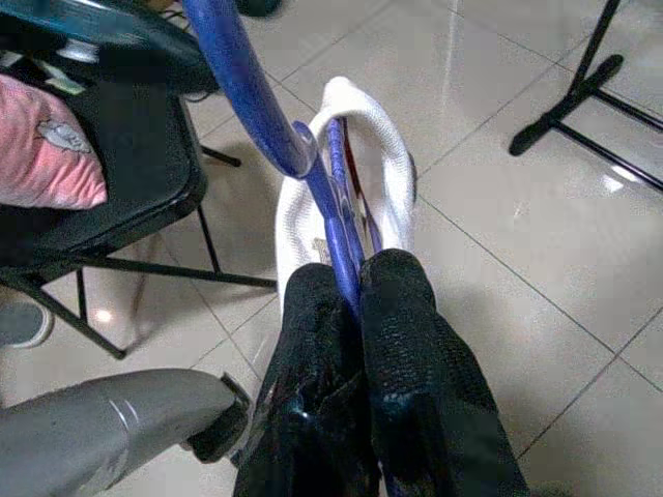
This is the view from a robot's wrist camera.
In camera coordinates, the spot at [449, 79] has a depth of 117.5 cm.
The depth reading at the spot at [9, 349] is 100.3 cm.
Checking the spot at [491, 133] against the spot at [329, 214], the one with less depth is the spot at [329, 214].
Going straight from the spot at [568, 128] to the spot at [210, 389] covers 104.6 cm.
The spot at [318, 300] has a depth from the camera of 7.8 cm.
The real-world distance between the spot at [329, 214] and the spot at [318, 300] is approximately 2.5 cm.
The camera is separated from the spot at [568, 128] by 106.8 cm.
